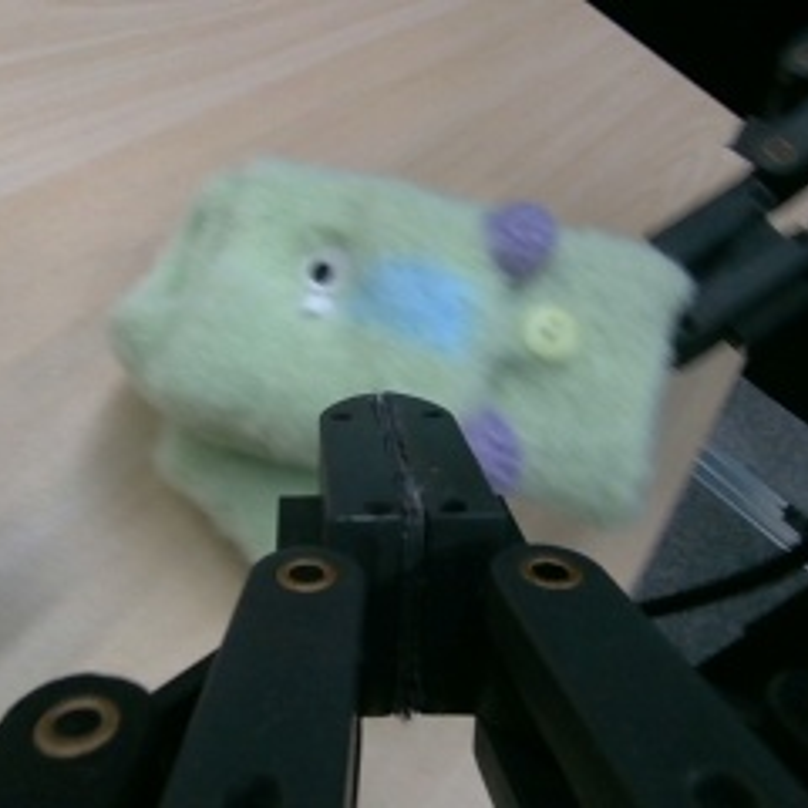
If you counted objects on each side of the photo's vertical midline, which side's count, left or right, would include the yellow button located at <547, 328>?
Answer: Right.
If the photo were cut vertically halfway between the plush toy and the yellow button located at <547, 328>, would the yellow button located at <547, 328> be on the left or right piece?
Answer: Right.
